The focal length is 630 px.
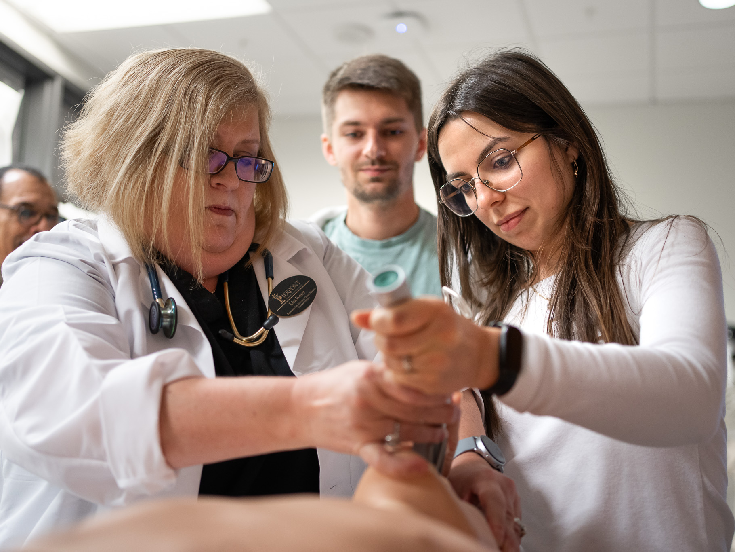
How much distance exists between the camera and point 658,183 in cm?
571

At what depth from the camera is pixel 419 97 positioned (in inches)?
120

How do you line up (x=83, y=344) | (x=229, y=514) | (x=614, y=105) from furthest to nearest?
1. (x=614, y=105)
2. (x=83, y=344)
3. (x=229, y=514)

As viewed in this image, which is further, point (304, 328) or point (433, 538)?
point (304, 328)

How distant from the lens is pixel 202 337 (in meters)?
1.30

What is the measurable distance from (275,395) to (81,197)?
0.88 m

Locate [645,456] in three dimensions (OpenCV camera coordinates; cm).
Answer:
(56, 36, 128)

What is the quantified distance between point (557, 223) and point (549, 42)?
3562 millimetres

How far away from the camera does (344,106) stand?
9.54ft

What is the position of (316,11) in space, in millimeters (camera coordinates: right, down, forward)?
(-348, -1807, 4335)

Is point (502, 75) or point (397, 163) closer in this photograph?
point (502, 75)

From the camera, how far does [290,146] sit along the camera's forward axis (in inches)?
260

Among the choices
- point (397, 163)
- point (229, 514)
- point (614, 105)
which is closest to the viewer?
point (229, 514)

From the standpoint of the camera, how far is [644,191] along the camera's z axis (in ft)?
18.8

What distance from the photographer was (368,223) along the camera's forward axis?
2.84m

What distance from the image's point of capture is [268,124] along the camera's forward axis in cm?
166

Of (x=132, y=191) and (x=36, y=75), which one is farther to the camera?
(x=36, y=75)

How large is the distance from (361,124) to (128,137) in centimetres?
159

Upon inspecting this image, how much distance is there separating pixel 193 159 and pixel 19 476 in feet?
2.36

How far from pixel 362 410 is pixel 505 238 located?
88 centimetres

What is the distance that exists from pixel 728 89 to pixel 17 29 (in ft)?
18.4

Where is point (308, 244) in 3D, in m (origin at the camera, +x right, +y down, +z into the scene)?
(-0.16, -0.09, 1.70)

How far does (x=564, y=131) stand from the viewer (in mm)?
1532
